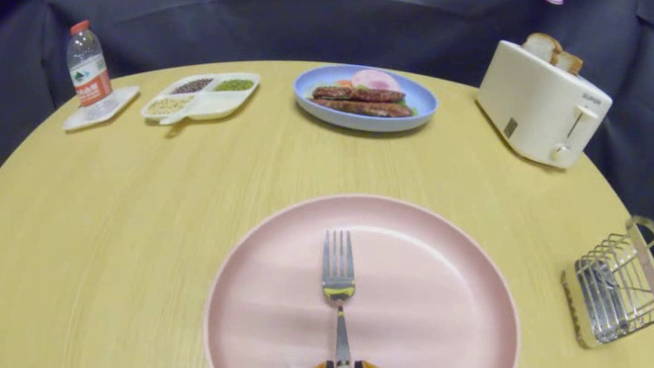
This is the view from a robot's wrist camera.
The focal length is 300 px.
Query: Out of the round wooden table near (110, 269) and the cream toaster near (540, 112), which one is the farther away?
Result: The cream toaster
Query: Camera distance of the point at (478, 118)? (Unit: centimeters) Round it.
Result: 45 cm
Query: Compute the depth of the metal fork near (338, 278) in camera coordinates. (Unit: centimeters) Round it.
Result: 18 cm
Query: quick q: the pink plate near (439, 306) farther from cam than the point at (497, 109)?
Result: No
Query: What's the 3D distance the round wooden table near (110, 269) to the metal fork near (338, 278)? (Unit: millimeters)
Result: 185 mm
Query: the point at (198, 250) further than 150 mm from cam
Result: Yes
